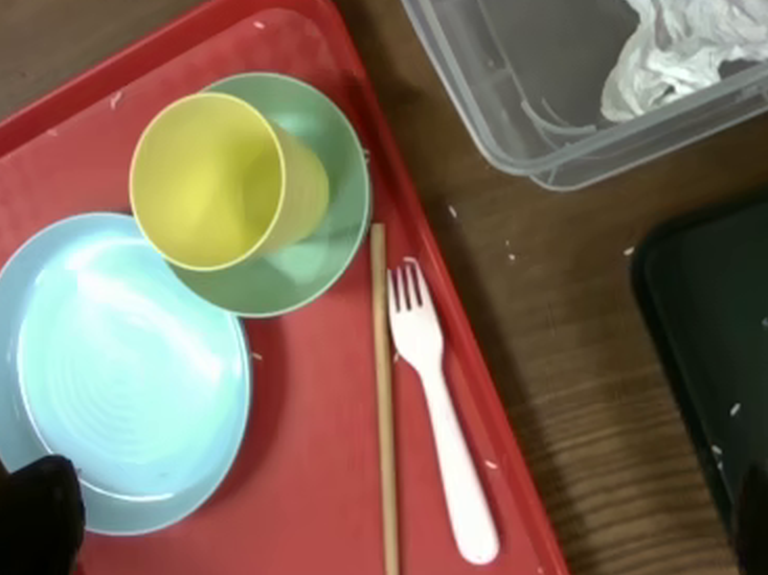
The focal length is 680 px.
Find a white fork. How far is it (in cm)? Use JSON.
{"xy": [419, 339], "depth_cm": 35.2}
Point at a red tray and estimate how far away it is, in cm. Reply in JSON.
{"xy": [270, 557], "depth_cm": 38.4}
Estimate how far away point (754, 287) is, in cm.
32.1
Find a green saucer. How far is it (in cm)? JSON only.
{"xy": [275, 283], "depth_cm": 33.9}
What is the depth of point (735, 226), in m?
0.323
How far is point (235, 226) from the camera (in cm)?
35.4
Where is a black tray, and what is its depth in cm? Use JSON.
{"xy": [758, 274], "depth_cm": 32.1}
